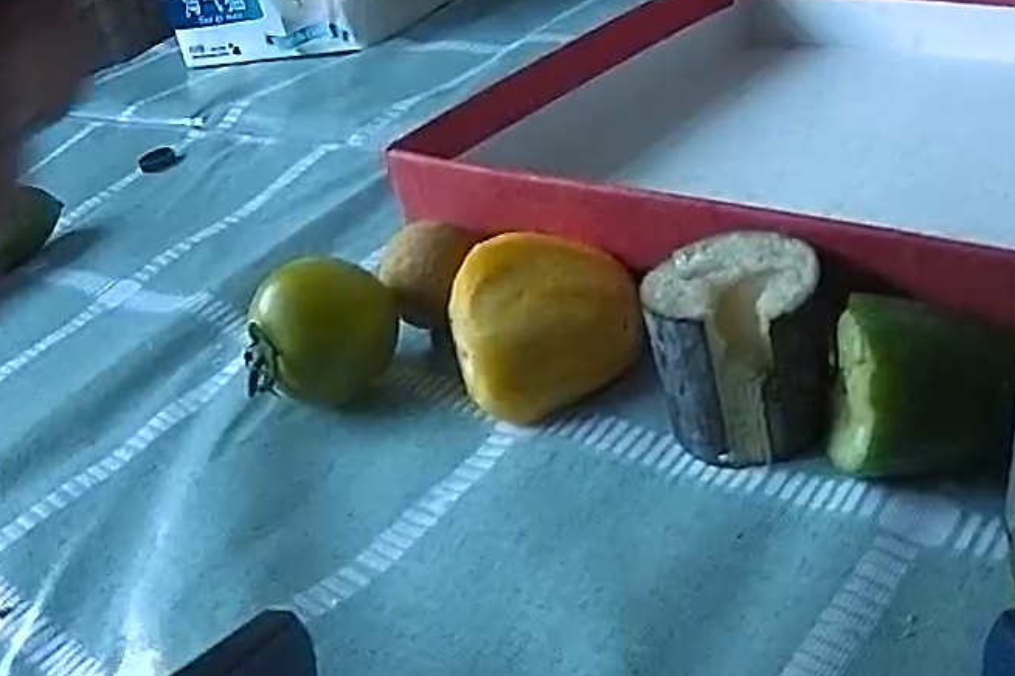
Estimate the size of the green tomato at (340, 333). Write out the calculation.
Actual size ~ 3.5 cm
Edge pixels: (249, 317), (397, 344)
Size in pixels = sqrt((397 - 249)**2 + (344 - 317)**2) = 150 px
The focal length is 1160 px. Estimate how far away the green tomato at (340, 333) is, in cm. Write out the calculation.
Distance from the camera = focal length * actual size / size in pixels = 1160 * 3.5 / 150 = 27.1 cm
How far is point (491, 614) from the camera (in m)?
0.20
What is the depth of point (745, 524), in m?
0.21
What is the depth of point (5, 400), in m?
0.30
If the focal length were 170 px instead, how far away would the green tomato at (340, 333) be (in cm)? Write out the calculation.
Distance from the camera = focal length * actual size / size in pixels = 170 * 3.5 / 150 = 4.0 cm
